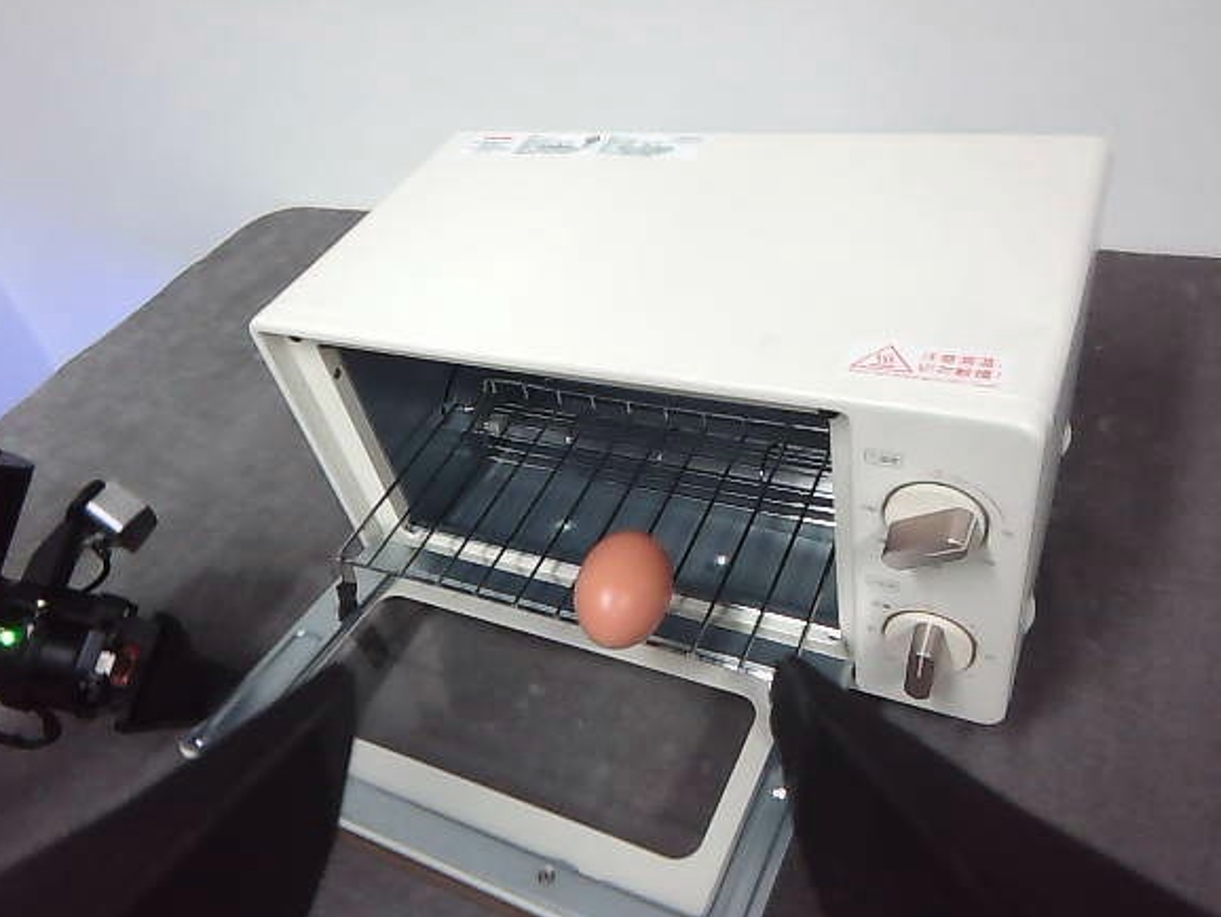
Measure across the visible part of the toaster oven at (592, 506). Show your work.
True span ≈ 35.4 cm
Opposite edges: (319, 462), (1035, 579)
Span in the image = sqrt((1035 - 319)^2 + (579 - 462)^2) = 725 px
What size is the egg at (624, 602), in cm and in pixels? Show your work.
True span ≈ 5.5 cm
Opposite edges: (624, 531), (624, 647)
Span in the image = 647 - 531 = 116 px
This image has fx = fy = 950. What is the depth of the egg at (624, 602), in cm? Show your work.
Distance from the camera = focal length * true span / span in the image = 950 * 5.5 / 116 = 45.0 cm
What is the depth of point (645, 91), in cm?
77.1
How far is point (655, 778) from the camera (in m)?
0.469
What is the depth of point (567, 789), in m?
0.475
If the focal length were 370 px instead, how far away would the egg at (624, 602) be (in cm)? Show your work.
Distance from the camera = focal length * true span / span in the image = 370 * 5.5 / 116 = 17.5 cm
